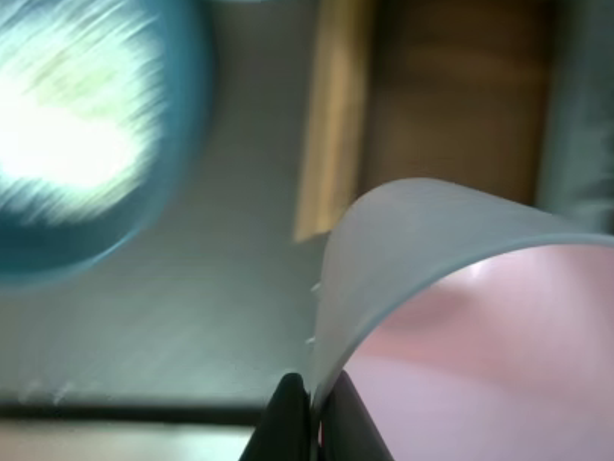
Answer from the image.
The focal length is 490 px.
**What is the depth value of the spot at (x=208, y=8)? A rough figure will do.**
11 inches.

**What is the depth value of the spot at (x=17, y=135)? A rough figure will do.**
11 inches.

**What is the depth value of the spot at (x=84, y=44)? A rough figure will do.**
11 inches.

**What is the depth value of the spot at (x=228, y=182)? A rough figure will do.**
12 inches.

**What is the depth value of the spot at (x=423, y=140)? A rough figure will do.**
12 inches.

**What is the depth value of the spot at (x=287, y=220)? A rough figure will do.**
12 inches.

